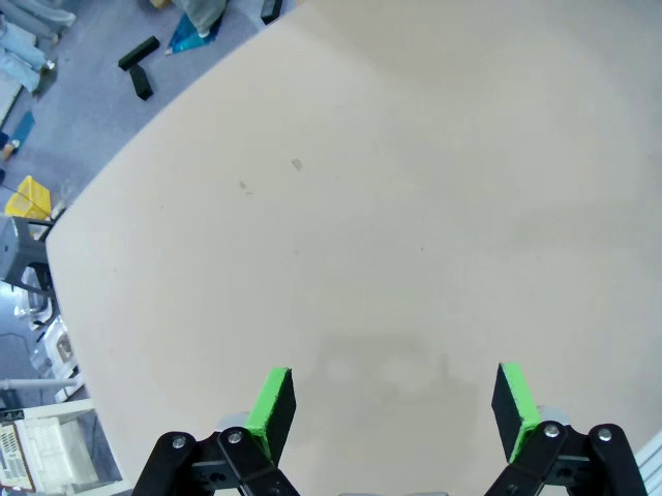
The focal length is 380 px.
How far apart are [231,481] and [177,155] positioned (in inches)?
14.64

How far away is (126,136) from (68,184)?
1.704ft

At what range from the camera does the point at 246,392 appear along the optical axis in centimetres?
32.2

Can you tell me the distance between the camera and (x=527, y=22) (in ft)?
0.974

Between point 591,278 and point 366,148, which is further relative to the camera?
point 366,148

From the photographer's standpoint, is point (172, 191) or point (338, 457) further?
point (172, 191)

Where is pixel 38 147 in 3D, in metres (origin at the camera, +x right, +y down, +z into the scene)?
(-2.035, -0.737, 1.974)

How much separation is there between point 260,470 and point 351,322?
22.1 centimetres

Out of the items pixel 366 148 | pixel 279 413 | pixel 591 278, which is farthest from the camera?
pixel 366 148

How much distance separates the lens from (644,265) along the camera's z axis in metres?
0.236

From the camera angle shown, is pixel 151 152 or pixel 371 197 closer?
pixel 371 197

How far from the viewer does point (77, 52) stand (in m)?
2.063

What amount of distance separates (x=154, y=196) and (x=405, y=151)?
0.907 ft

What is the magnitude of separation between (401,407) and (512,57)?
0.337 meters

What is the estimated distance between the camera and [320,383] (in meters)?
0.304

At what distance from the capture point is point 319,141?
0.339m

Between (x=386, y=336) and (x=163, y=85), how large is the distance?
1.856m

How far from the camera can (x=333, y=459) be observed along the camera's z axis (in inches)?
11.40

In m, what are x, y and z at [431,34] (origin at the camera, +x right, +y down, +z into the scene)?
(0.104, -0.221, 0.324)

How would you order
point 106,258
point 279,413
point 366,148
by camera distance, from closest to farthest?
1. point 279,413
2. point 366,148
3. point 106,258

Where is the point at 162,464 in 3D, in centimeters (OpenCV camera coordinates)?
(-4.7, 6.0, 8.6)

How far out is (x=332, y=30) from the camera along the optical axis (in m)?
0.358

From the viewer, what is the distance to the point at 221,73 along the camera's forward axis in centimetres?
39.1
